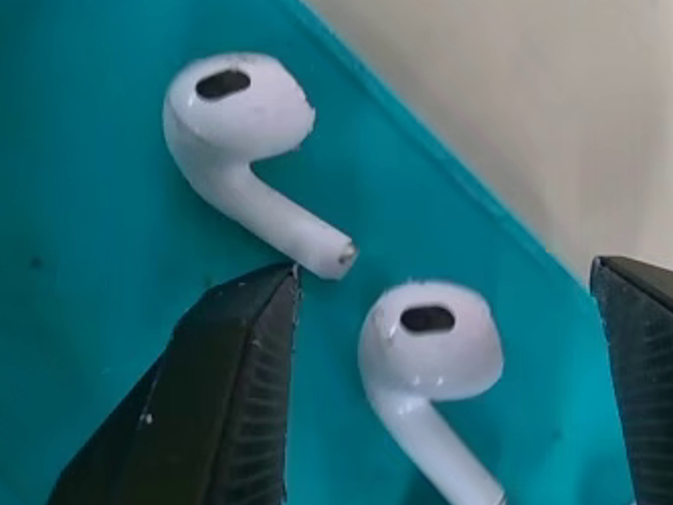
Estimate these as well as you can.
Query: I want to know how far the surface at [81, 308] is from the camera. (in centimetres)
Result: I'd say 10.4 centimeters.
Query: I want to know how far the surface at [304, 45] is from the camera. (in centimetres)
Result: I'd say 11.2 centimeters.
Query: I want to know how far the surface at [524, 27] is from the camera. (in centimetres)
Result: I'd say 12.0 centimeters.
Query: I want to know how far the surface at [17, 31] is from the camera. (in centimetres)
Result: I'd say 10.7 centimeters.
